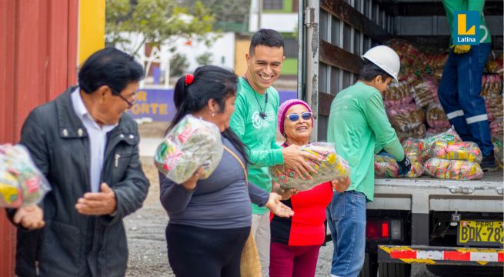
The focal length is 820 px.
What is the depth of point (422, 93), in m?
7.625
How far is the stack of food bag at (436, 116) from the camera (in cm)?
744.9
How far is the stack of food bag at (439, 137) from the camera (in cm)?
599.6
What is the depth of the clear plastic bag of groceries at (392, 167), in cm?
559.8
